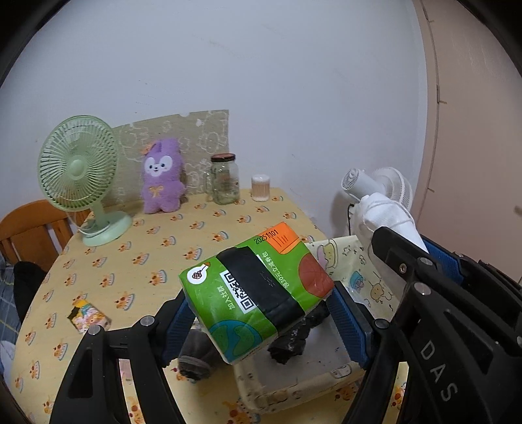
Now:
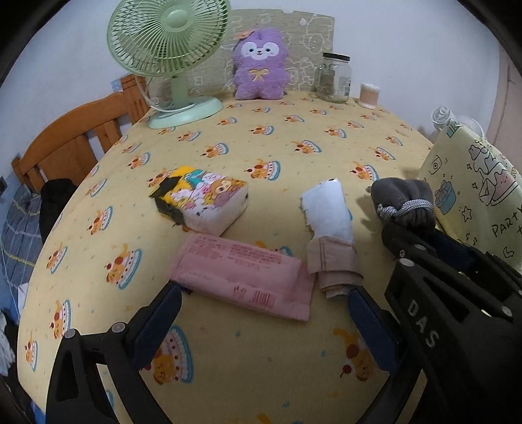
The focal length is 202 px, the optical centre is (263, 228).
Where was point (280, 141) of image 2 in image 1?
[145, 272]
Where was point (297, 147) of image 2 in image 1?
[151, 279]
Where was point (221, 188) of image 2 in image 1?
[92, 320]
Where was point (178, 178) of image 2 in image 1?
[78, 309]
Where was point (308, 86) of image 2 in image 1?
[210, 186]
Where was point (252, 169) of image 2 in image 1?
[119, 300]
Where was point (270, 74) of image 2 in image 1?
[165, 189]
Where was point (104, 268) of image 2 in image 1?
[53, 348]
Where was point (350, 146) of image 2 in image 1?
hidden
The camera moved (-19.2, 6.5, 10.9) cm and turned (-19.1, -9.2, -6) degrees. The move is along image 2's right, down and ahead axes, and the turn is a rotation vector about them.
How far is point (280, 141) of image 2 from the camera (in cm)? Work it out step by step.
Same point in image 1: (145, 272)
Lens distortion: too large to triangulate
Depth ≈ 25.6 cm
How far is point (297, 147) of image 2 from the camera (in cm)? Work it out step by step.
Same point in image 1: (151, 279)
Lens distortion: too large to triangulate
Depth ≈ 24.3 cm
